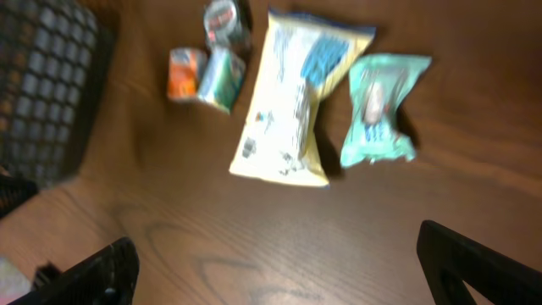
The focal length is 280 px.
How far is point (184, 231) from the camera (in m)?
0.415
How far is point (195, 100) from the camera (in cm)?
43.3
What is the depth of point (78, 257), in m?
0.513
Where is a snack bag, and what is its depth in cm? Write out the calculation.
Position in the image: (313, 47)
Endpoints: (281, 182), (322, 20)
Span in pixels = √((322 - 281)² + (182 - 20)²) = 167 px
Real span ≈ 18.7 cm
Depth = focal length × real span / span in pixels = 280 × 18.7 / 167 = 31.4 cm
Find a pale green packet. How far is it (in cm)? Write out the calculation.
Position in the image: (384, 73)
Endpoints: (380, 159), (391, 54)
Span in pixels = √((391 - 380)² + (159 - 54)²) = 106 px
Real span ≈ 11.3 cm
Depth = focal length × real span / span in pixels = 280 × 11.3 / 106 = 29.8 cm
